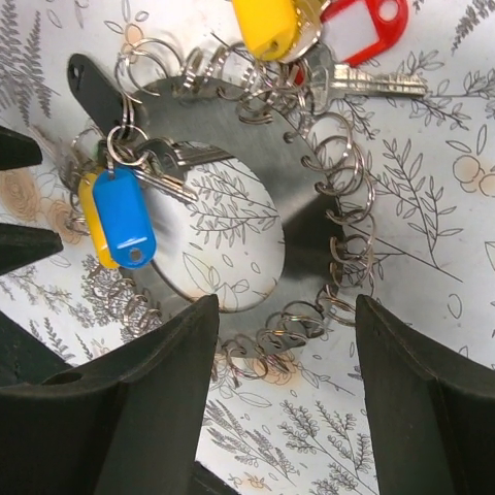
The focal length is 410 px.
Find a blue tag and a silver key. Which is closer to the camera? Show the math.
Blue tag: at (118, 195), depth ≈ 19.0 cm
Silver key: at (333, 81), depth ≈ 14.8 cm
Comparison: 14.8 < 19.0
Closer to the camera: silver key
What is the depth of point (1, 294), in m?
0.296
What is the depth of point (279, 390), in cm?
21.7
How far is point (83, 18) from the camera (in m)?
0.183
